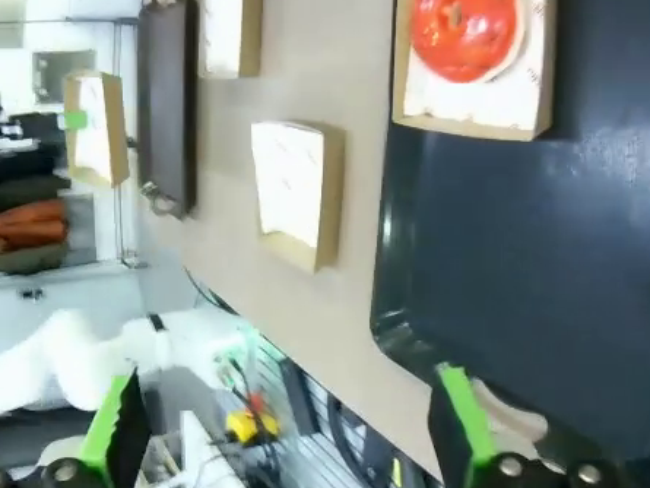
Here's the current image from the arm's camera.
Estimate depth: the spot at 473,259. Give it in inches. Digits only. 16
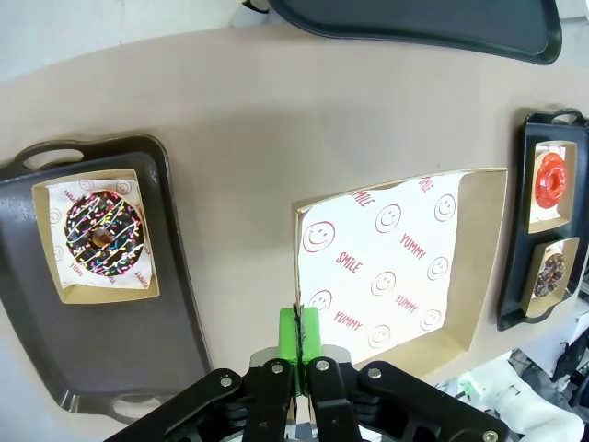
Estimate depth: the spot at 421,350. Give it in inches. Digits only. 8
